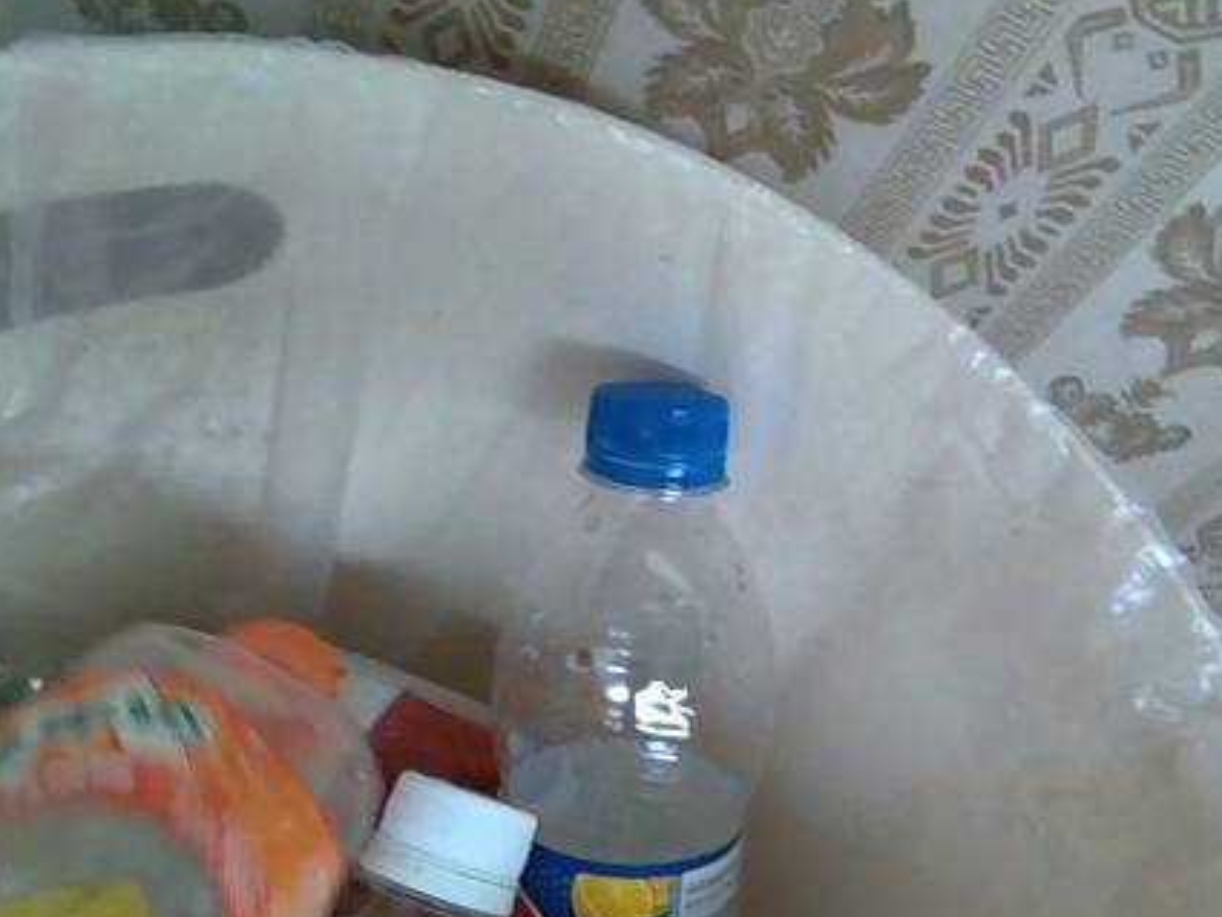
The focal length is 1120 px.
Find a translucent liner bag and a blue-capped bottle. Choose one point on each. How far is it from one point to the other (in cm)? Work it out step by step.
Translucent liner bag: pixel (185, 332), depth ≈ 21.9 cm
Blue-capped bottle: pixel (634, 653), depth ≈ 23.7 cm
Gap across the image ≈ 10.9 cm
Depth gap = 23.7 − 21.9 = 1.8 cm
Total distance = √(gap across the image² + depth gap²) = √(10.9² + 1.8²) = 11.0 cm
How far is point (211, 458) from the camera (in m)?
0.251
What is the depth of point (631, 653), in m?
0.237
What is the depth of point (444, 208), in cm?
21.3
